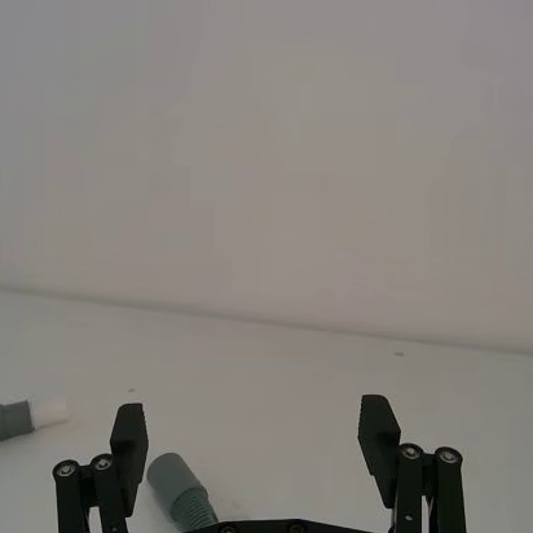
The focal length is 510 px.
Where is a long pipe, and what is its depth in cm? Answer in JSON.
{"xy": [181, 489], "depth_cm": 31.7}
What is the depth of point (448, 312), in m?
0.558
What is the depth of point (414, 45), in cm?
43.7
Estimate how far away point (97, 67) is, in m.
0.500
